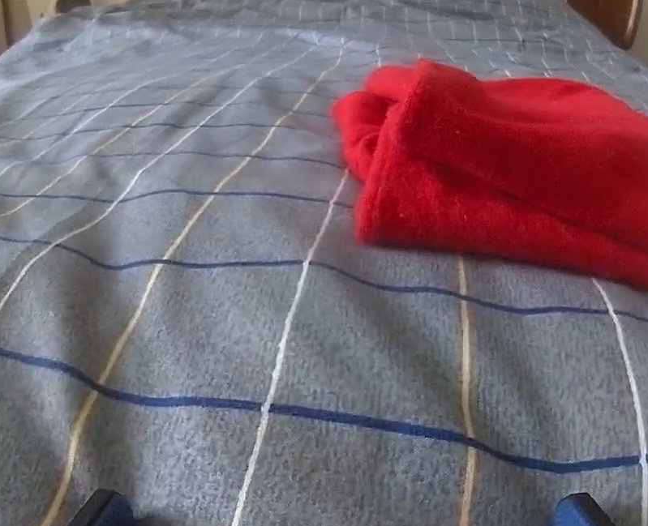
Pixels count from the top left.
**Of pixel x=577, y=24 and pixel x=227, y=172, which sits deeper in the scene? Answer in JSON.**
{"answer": "pixel x=577, y=24"}

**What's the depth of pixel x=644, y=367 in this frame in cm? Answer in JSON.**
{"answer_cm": 11.8}

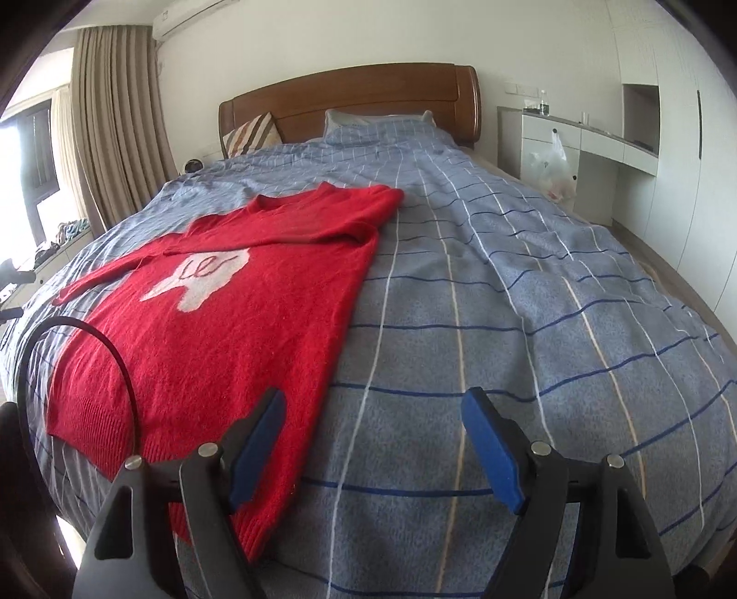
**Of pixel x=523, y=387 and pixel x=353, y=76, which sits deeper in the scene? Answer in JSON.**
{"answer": "pixel x=353, y=76"}

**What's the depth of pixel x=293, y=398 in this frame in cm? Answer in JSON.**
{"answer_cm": 13.6}

